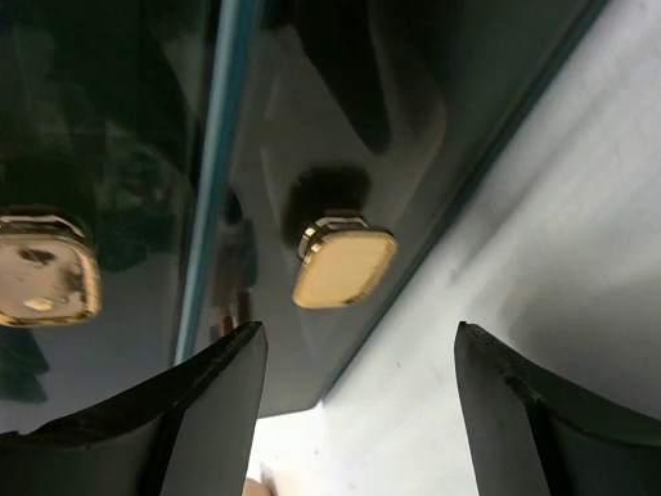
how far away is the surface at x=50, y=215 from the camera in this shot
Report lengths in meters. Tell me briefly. The camera is 0.118 meters from the surface at x=50, y=215.
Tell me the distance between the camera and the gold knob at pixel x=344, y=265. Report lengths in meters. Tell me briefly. It's about 0.148 meters away.
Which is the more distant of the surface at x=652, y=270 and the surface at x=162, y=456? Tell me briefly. The surface at x=652, y=270 is further.
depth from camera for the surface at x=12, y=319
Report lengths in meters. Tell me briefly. It's roughly 0.128 meters from the lens.
